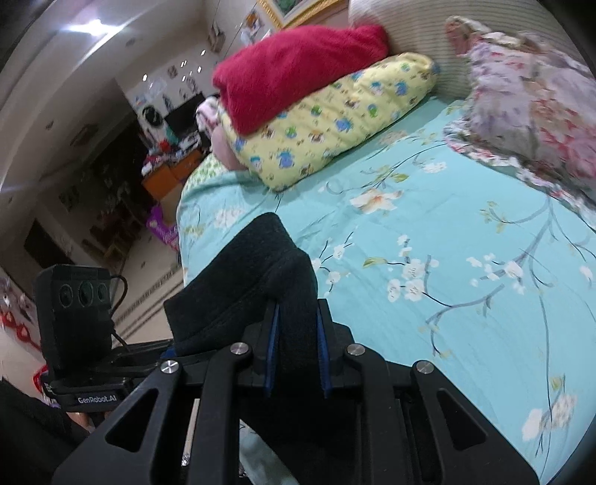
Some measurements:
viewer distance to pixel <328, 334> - 0.091 m
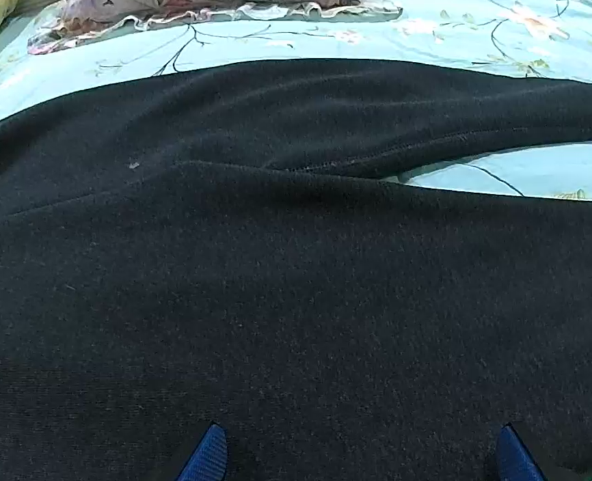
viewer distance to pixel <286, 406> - 0.126 m
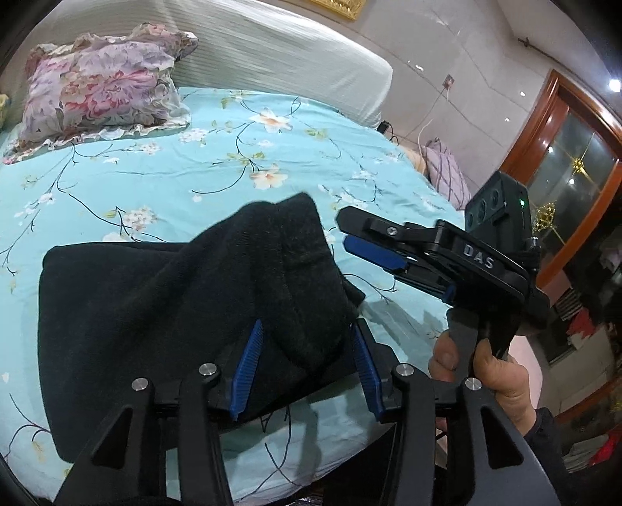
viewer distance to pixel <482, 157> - 1.316 m
